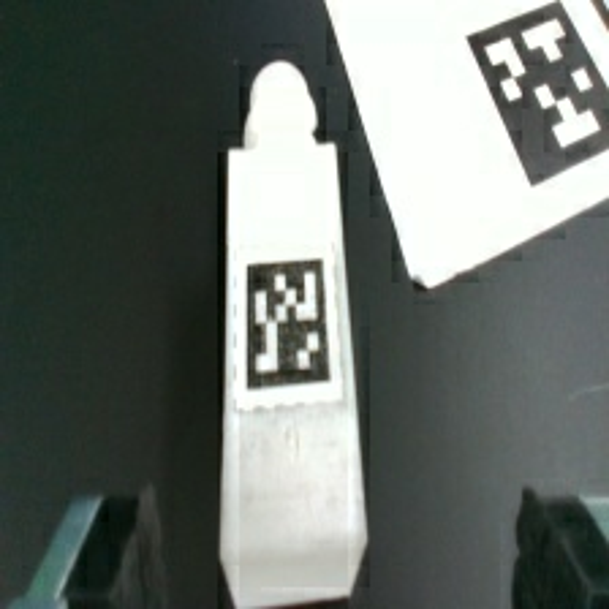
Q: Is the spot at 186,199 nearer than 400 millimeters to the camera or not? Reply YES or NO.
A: YES.
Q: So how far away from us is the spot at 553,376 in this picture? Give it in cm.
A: 13.4
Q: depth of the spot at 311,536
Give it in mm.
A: 89
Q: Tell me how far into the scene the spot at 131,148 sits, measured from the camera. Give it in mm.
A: 157
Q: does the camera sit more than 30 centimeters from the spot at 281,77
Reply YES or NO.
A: NO.
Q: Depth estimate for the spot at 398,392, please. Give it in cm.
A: 13.1
